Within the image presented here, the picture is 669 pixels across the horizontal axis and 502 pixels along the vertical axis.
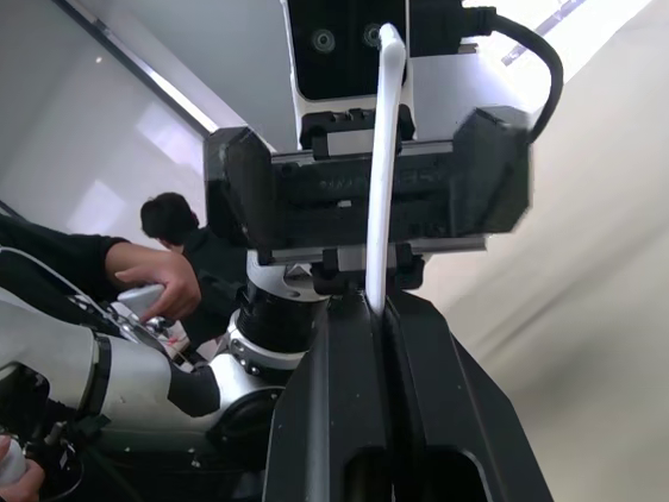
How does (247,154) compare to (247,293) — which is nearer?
(247,154)

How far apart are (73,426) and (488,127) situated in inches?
11.38

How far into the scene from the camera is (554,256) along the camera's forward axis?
35.8cm

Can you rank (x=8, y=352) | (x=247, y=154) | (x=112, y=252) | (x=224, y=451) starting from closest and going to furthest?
1. (x=247, y=154)
2. (x=8, y=352)
3. (x=224, y=451)
4. (x=112, y=252)

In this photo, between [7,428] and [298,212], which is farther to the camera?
[7,428]

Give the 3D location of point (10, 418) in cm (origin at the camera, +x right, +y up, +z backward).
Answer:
(-18.4, -9.5, -25.8)

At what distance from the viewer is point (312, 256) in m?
0.144

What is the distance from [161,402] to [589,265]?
29.9cm

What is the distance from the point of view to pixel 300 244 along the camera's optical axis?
0.464 ft

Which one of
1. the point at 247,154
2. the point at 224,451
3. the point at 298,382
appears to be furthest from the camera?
the point at 224,451

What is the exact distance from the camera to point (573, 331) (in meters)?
0.286

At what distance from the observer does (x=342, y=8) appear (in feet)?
0.512

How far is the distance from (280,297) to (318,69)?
163 mm

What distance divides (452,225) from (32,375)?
0.837 ft

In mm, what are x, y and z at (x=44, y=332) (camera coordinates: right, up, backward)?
(-172, -49, -272)

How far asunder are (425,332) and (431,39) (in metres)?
0.136

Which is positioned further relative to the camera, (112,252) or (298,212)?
(112,252)

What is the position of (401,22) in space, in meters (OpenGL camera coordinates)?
(0.022, 0.077, -0.158)

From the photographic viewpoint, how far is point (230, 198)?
11.3 cm

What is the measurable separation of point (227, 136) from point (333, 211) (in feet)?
0.140

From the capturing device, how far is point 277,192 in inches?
5.56

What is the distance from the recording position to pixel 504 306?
36.0 centimetres

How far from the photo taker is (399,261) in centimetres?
13.6
